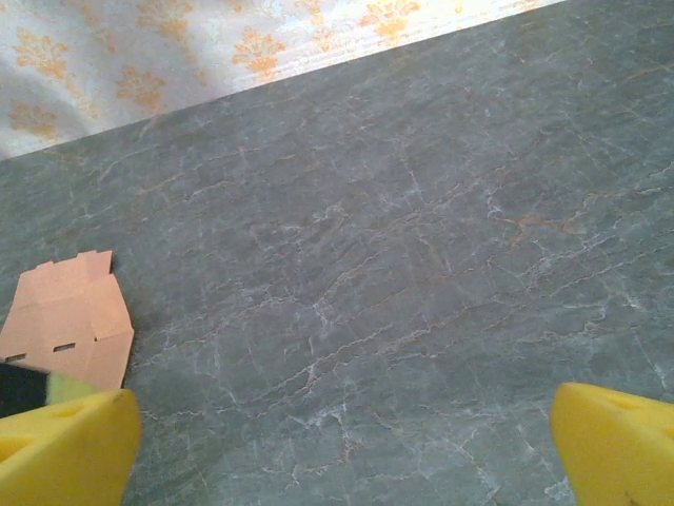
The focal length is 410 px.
Operator: What depth would a depth sensor at the camera report for the spot at (304, 86) (inches)? Leave out the unit.
Robot: 17.5
Operator: Give me the depth of the spot at (54, 363). In inches, please. Leave out the unit.
Robot: 12.4
Operator: Out of the spot at (261, 31) and the spot at (596, 326), which is closer in?
Robot: spot at (596, 326)
Operator: Work out how far the spot at (212, 454) is from the camera's viewpoint. In inches, please. Leave out the unit.
Robot: 9.6
Operator: Measure the straight-line distance from the spot at (212, 454) to the spot at (214, 137). In inches, please. Leave out the unit.
Robot: 12.2
